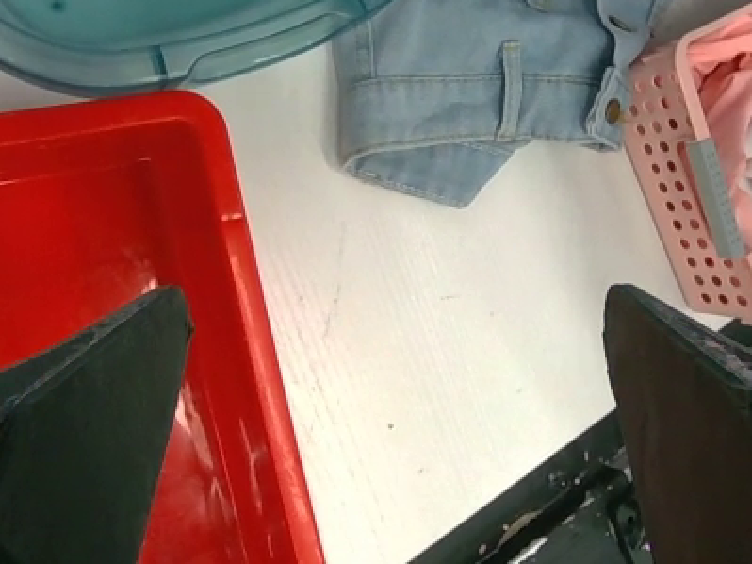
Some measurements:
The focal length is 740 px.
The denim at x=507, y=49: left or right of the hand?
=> My answer: right.
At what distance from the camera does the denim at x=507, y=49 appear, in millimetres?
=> Maybe 437 mm.
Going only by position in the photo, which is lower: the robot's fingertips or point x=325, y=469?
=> In the photo, point x=325, y=469 appears lower than the robot's fingertips.
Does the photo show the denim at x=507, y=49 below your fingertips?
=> No.
